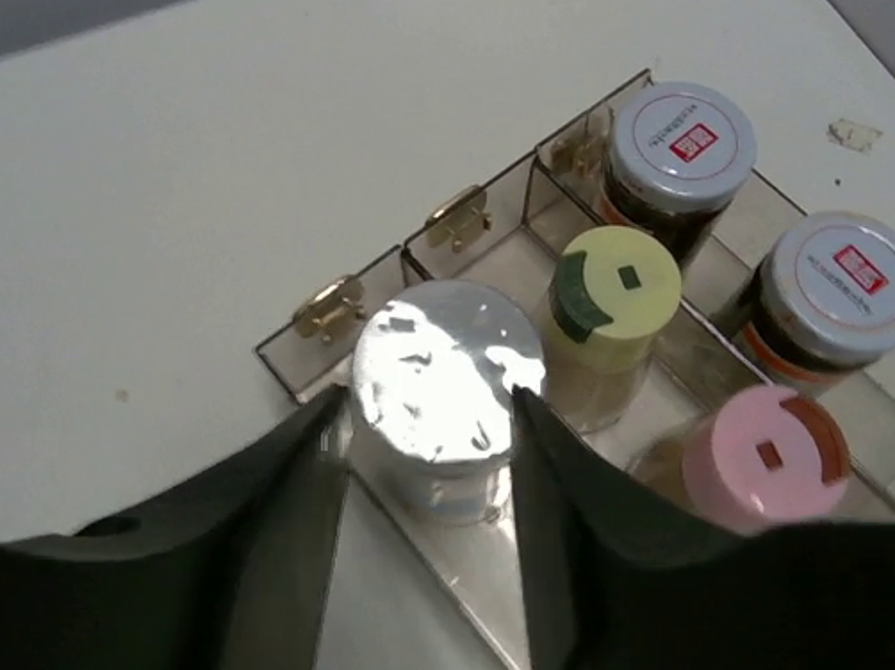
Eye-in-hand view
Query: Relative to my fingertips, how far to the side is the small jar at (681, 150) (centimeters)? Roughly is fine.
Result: 10 centimeters right
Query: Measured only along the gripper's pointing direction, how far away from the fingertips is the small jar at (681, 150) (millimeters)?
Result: ~161 millimeters
